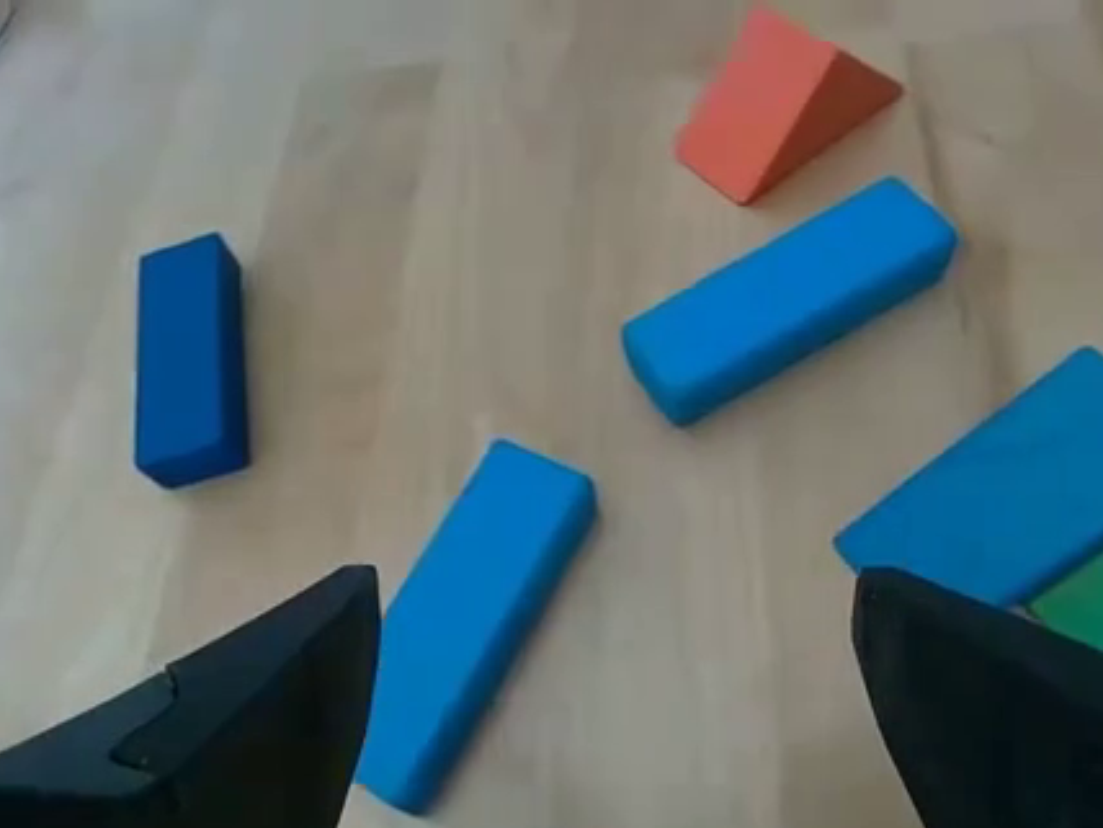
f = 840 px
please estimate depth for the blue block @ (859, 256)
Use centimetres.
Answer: Somewhere near 18.8 centimetres.
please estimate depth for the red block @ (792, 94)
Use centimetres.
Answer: Somewhere near 20.6 centimetres.
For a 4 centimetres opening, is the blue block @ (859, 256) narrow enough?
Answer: yes
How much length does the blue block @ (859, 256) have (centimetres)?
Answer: 7.7 centimetres.
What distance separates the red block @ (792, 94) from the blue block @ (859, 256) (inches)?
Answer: Straight line: 1.9 inches.
